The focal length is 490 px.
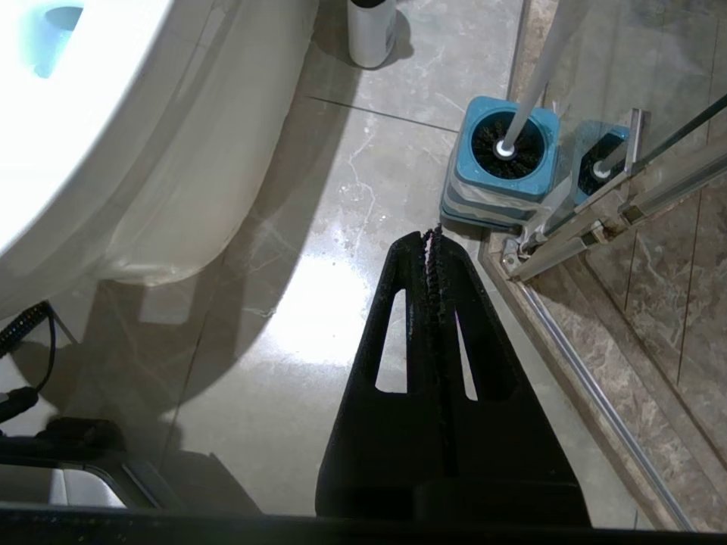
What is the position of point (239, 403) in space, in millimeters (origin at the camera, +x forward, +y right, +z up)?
(636, -160, -170)

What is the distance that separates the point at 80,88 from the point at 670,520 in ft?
2.271

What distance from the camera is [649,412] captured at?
0.589 metres

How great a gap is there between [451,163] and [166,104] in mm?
328

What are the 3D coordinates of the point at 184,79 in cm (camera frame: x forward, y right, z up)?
(33.3, -12.1, 13.0)

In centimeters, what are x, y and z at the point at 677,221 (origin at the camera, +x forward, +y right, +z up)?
(66.1, 43.5, 7.1)

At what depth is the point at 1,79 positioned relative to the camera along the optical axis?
46.1cm

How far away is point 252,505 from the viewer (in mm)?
610

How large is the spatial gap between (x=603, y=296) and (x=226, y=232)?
0.506 metres

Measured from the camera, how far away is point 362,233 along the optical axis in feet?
2.208

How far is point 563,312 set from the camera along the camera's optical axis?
0.610 meters

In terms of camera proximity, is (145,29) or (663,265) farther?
(663,265)

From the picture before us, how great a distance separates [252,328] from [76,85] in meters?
0.422

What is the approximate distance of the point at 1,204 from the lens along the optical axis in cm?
25.5

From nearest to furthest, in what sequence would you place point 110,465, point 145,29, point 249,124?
point 145,29 → point 110,465 → point 249,124

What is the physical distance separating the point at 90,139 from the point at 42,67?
11.87 inches

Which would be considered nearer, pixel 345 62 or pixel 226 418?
pixel 226 418

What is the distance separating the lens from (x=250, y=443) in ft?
2.055

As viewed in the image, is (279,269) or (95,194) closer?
(95,194)

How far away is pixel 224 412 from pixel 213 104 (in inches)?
15.15

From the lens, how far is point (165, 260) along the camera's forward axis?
58.2cm

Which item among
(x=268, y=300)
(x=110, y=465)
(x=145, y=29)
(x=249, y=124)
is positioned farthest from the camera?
(x=268, y=300)

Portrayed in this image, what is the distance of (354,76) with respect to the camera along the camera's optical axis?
0.712 meters
